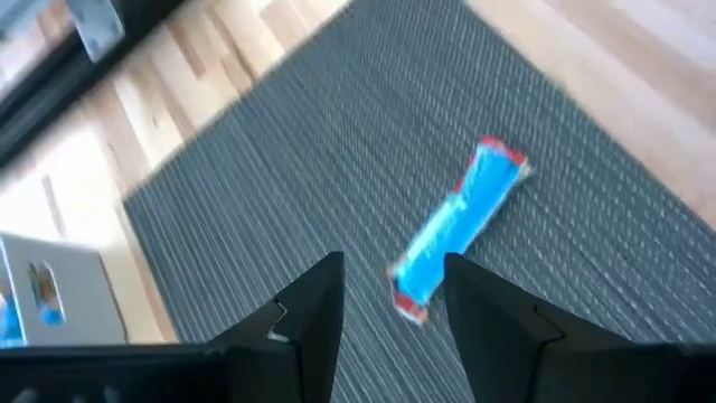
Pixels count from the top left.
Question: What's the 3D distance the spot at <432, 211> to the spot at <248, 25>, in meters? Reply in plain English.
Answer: The spot at <432, 211> and the spot at <248, 25> sit about 0.258 meters from each other.

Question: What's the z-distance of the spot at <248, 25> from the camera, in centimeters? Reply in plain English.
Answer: The camera is separated from the spot at <248, 25> by 35.2 centimeters.

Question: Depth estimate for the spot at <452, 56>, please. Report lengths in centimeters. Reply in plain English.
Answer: From where the picture was taken, the spot at <452, 56> is about 27.9 centimeters away.

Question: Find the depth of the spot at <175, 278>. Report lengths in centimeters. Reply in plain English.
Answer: Looking through the camera, the spot at <175, 278> is about 31.8 centimeters away.

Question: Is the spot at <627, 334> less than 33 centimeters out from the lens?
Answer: yep

